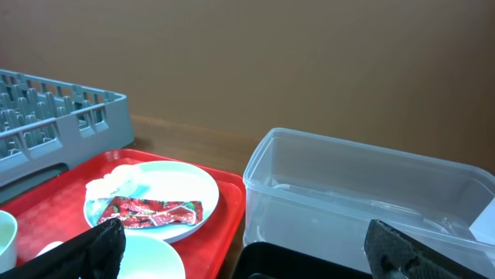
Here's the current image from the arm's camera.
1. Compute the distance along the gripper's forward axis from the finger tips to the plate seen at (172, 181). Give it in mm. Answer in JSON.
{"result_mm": 282}
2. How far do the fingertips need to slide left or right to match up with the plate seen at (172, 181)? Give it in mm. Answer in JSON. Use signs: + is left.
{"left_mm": 124}
